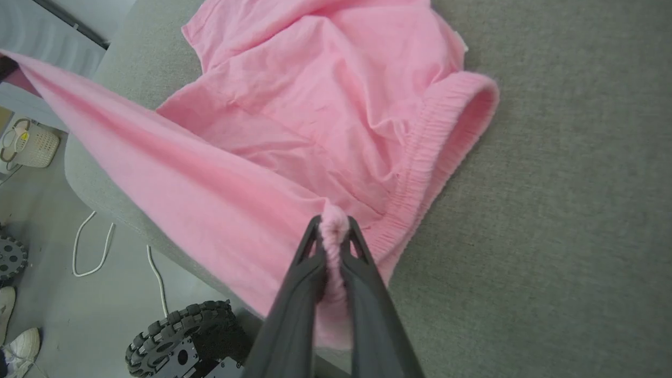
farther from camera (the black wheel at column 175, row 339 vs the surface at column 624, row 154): black wheel at column 175, row 339
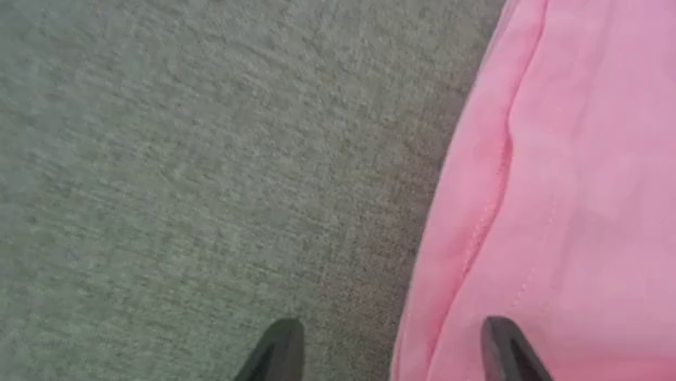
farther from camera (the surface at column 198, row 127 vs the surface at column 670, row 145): surface at column 670, row 145
